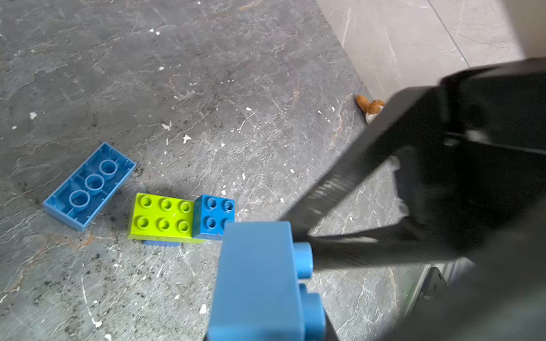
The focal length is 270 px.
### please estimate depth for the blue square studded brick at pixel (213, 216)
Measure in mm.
226 mm

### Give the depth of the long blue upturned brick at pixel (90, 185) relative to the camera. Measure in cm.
21.0 cm

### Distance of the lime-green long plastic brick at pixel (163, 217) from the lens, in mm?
219 mm

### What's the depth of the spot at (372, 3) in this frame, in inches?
24.8 in

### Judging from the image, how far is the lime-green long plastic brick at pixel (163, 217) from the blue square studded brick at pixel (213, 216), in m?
0.041 m

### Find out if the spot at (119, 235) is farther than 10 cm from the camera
yes

